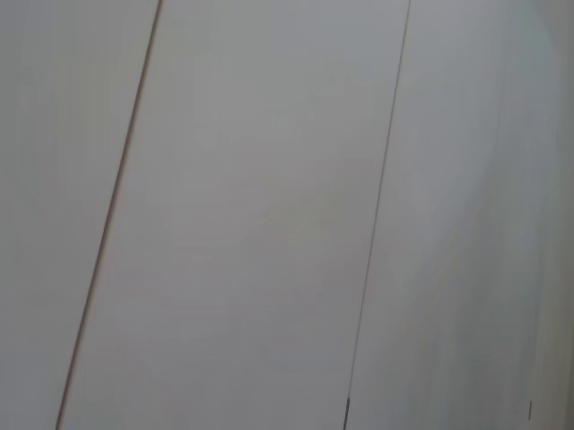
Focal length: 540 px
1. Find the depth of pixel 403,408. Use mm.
746 mm
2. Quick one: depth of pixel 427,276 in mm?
791 mm
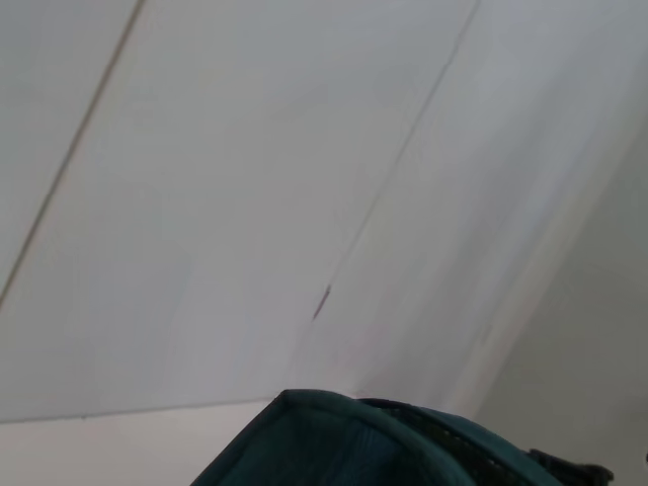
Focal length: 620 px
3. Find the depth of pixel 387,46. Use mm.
555 mm
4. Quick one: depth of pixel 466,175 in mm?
823 mm
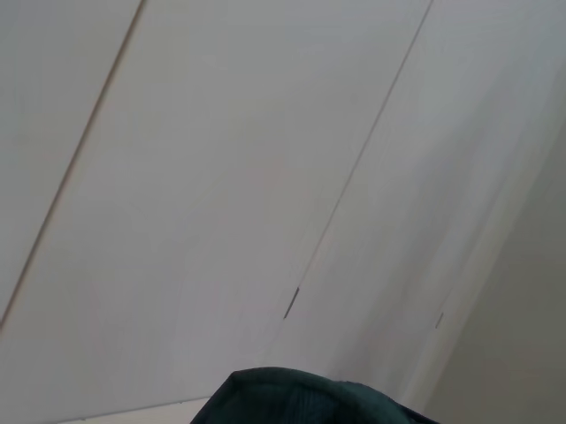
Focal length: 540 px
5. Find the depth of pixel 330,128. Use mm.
572 mm
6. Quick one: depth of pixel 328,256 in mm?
685 mm
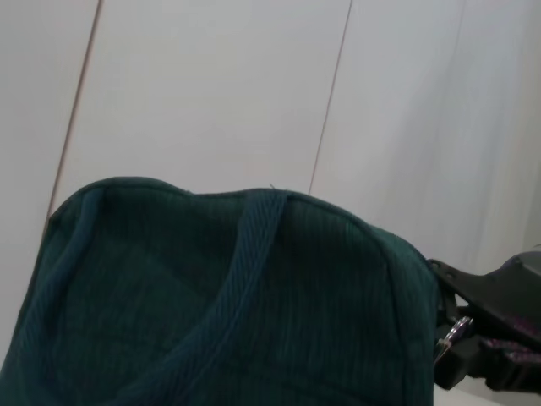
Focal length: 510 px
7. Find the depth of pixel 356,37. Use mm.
771 mm
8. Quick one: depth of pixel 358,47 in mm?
778 mm
